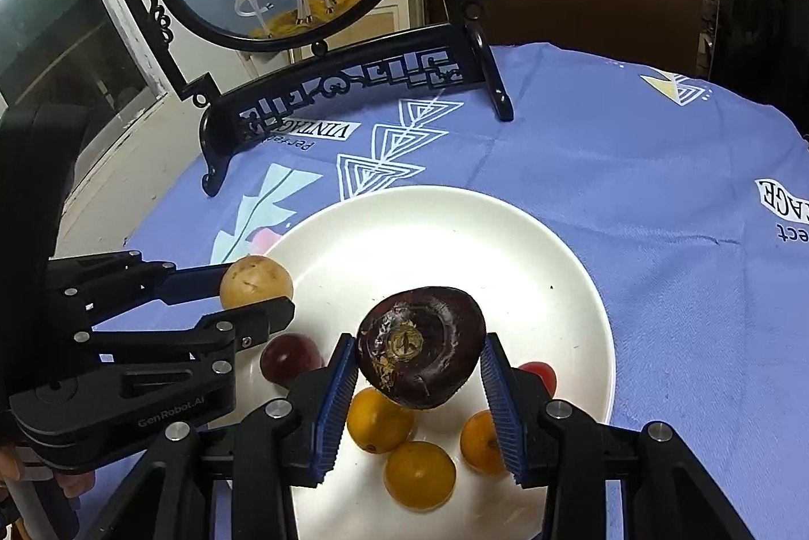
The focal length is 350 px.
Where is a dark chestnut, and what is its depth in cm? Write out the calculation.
Pixel: (423, 337)
Endpoints: (376, 387), (468, 295)
Apparent size = sqrt((468 - 376)^2 + (387 - 295)^2) = 130 px
Physical size ≈ 4.4 cm
Distance = focal length * physical size / apparent size = 350 * 4.4 / 130 = 11.8 cm
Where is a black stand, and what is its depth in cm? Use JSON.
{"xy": [441, 56], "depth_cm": 36.3}
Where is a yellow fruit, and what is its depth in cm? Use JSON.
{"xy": [419, 474], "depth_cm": 14.2}
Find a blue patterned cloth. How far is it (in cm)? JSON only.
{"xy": [702, 218], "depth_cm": 21.6}
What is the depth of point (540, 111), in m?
0.343
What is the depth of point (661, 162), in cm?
26.1
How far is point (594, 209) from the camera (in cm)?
25.2
